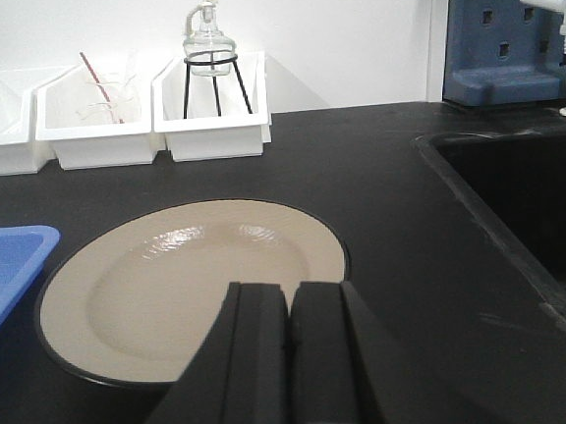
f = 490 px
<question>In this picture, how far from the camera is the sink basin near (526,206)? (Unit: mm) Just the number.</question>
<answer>735</answer>
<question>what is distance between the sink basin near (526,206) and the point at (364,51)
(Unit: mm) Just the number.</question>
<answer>370</answer>
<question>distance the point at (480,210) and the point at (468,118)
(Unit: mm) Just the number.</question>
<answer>312</answer>
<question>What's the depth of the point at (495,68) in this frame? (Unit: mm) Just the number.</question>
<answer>821</answer>
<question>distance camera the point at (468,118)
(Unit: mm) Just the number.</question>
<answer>766</answer>
